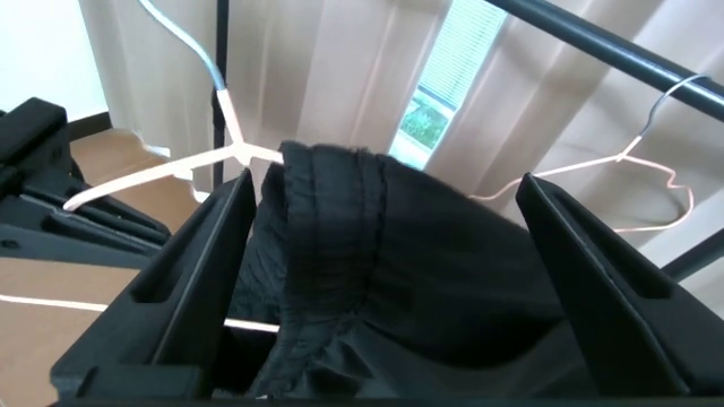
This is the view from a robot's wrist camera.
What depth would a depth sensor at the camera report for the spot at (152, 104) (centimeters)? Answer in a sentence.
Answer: By my estimate, the spot at (152, 104) is 148 centimetres from the camera.
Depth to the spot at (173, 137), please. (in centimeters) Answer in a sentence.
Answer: The camera sees the spot at (173, 137) at a depth of 151 centimetres.
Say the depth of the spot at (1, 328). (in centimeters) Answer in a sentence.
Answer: From the lens, the spot at (1, 328) is about 105 centimetres away.
